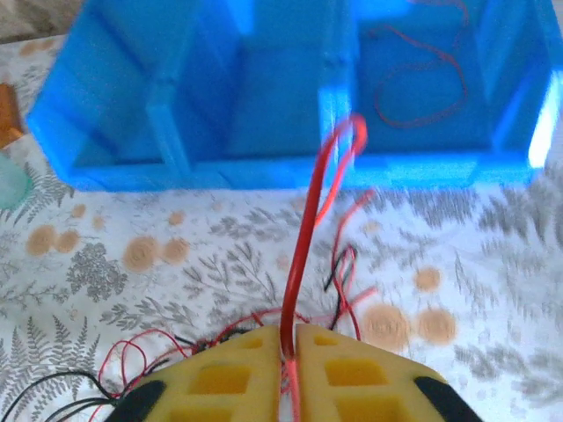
**How far is the point at column 376, row 243 from me, looking through this camera?**
31.5 centimetres

**How far is the point at column 450, row 367 from me, looking through this camera?**
26.2 centimetres

**How far is the point at column 25, row 181 from me, looking through this camera?**
44.6 centimetres

**How far is the point at column 236, row 192 from me, looking through this camera?**
37.6 centimetres

